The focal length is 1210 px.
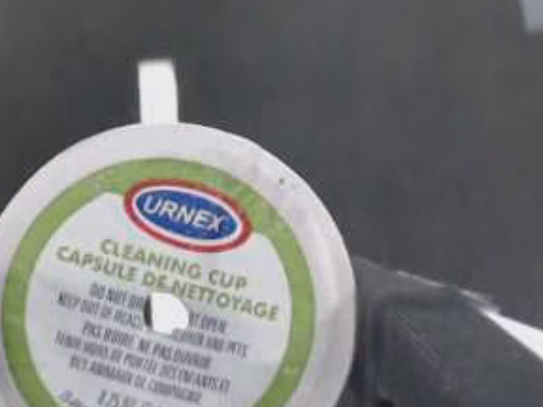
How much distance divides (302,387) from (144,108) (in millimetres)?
194

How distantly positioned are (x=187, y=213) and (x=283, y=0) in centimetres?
20.4

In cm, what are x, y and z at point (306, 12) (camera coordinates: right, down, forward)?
(0.9, -4.9, 31.0)

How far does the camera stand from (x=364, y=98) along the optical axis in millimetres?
302

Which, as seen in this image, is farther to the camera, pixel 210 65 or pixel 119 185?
pixel 210 65

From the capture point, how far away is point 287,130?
0.30m

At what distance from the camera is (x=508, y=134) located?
299mm

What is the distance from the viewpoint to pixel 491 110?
0.987 feet

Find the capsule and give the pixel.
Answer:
(164, 317)

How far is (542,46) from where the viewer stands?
308 millimetres

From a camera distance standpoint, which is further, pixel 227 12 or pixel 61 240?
pixel 227 12

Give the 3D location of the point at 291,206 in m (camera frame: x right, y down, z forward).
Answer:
(0.002, 0.000, 0.115)

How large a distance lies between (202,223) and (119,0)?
8.13 inches

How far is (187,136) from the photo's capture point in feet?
0.38

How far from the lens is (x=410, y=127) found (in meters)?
0.30

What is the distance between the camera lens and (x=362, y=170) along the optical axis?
295mm

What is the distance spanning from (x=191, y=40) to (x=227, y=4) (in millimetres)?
14
